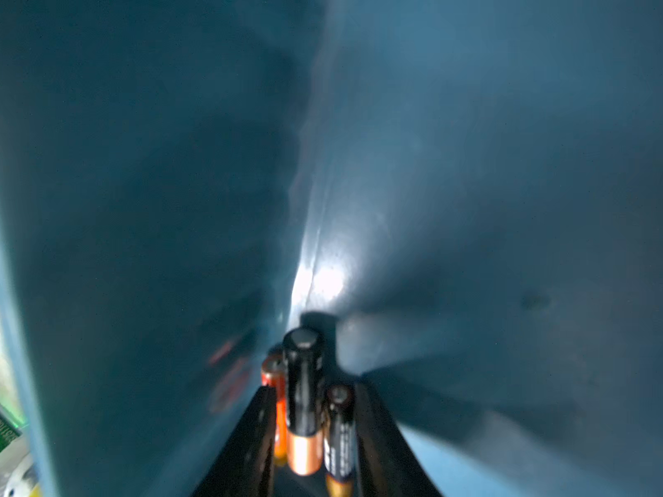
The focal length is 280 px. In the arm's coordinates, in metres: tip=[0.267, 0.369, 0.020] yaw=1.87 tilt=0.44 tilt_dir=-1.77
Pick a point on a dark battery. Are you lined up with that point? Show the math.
Dark battery: pixel (304, 344)
Spot straight below the gripper: (315, 405)
Error right in the image ≈ -0.005 m
Error up in the image ≈ 0.021 m
Image right, in the arm's axes = (cos(yaw), sin(yaw)) = (cos(1.87), sin(1.87)) = (-0.295, 0.956)
Image up, in the arm's axes = (-sin(yaw), cos(yaw)) = (-0.956, -0.295)
Move = error right * image right + error up * image up = -0.005 * (-0.295, 0.956) + 0.021 * (-0.956, -0.295) = (-0.019, -0.011) m
New position = tip + move = (0.267, 0.369) + (-0.019, -0.011) = (0.248, 0.358) m
Distance to move = sqrt((-0.019)^2 + (-0.011)^2) = 0.022 m
Lined up (within 0.02 m)? 0.022 >= 0.02, so no
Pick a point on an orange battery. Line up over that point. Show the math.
Orange battery: pixel (274, 375)
Spot straight below the gripper: (315, 405)
Error right in the image ≈ -0.016 m
Error up in the image ≈ 0.007 m
Image right, in the arm's axes = (cos(yaw), sin(yaw)) = (cos(1.87), sin(1.87)) = (-0.295, 0.956)
Image up, in the arm's axes = (-sin(yaw), cos(yaw)) = (-0.956, -0.295)
Move = error right * image right + error up * image up = -0.016 * (-0.295, 0.956) + 0.007 * (-0.956, -0.295) = (-0.002, -0.017) m
New position = tip + move = (0.267, 0.369) + (-0.002, -0.017) = (0.265, 0.352) m
Distance to move = sqrt((-0.002)^2 + (-0.017)^2) = 0.017 m
Lined up to begin with (within 0.02 m)? 0.017 < 0.02, so yes
